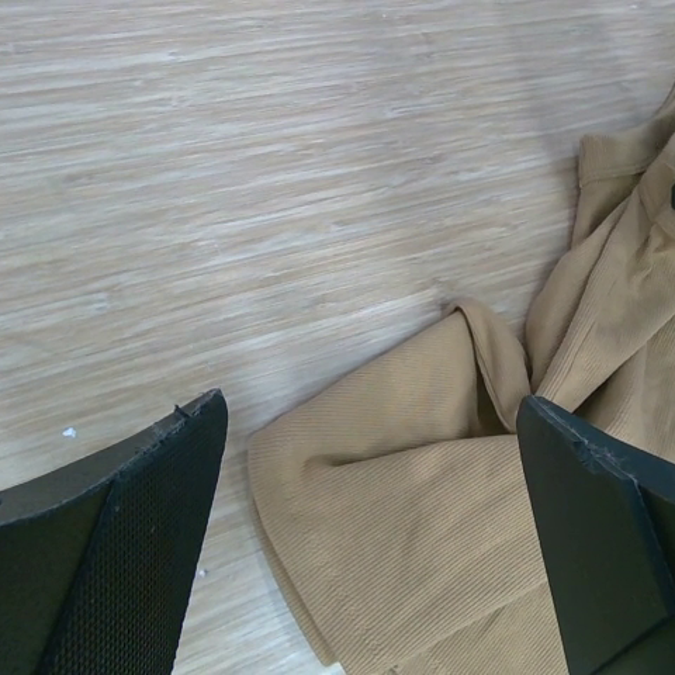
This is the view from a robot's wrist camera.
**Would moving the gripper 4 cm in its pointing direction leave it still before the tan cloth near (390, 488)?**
No.

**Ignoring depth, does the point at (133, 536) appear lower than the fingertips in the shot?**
Yes.

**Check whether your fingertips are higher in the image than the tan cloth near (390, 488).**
Yes.

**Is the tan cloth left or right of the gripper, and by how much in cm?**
Right by 0.4 cm.

